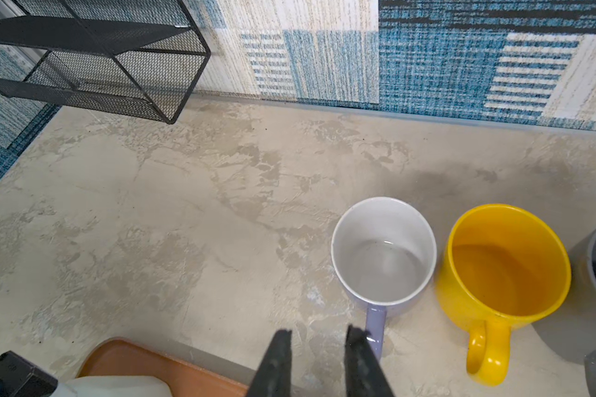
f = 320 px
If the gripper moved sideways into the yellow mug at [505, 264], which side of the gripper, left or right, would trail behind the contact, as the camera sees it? left
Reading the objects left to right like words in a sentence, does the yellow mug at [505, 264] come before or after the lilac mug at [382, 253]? after
